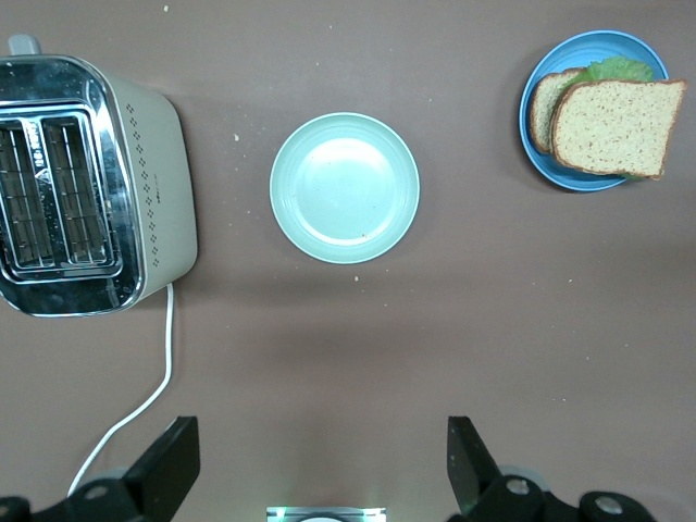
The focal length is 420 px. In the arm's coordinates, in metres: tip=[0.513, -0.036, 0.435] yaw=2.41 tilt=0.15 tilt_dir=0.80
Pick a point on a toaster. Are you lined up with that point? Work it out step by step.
Toaster: pixel (98, 220)
Going straight down, the gripper lands at: (345, 237)
Offset right in the image ≈ -0.239 m
Offset up in the image ≈ 0.051 m
Image right, in the arm's axes = (cos(yaw), sin(yaw)) = (cos(2.41), sin(2.41)) = (-0.744, 0.668)
Image up, in the arm's axes = (-sin(yaw), cos(yaw)) = (-0.668, -0.744)
Move = offset right × image right + offset up × image up = -0.239 × (-0.744, 0.668) + 0.051 × (-0.668, -0.744) = (0.144, -0.198) m
Target = tip + move = (0.513, -0.036) + (0.144, -0.198) = (0.657, -0.234) m
Distance to move = √(0.144² + (-0.198)²) = 0.245 m
Lined up (within 0.02 m)? 0.245 ≥ 0.02, so no
